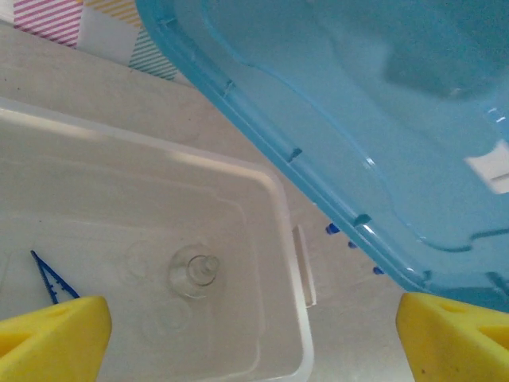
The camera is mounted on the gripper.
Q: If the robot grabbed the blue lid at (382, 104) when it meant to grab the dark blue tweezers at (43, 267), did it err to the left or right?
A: right
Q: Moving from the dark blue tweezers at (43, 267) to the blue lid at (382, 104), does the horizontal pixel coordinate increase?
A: yes
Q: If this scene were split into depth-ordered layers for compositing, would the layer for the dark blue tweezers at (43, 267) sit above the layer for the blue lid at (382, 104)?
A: no
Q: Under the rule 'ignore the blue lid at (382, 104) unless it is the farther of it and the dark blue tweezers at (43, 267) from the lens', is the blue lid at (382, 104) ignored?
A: yes
